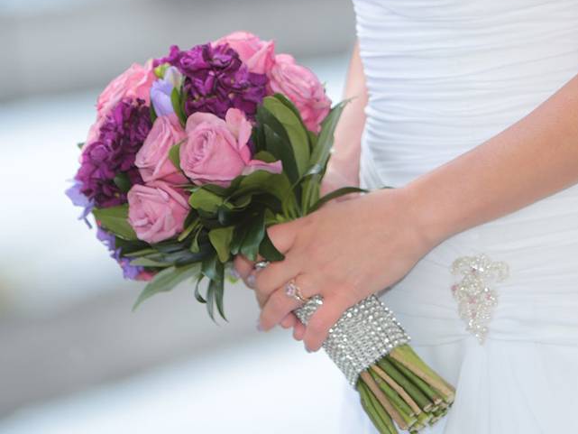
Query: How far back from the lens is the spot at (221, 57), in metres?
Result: 1.059
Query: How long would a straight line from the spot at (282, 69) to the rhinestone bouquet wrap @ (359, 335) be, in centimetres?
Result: 18.9
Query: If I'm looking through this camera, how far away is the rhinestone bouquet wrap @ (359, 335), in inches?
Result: 41.4
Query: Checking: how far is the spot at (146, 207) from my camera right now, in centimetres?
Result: 102.0
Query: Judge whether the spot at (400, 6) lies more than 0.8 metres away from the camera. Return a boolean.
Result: true
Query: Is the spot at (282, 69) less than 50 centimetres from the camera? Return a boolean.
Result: false
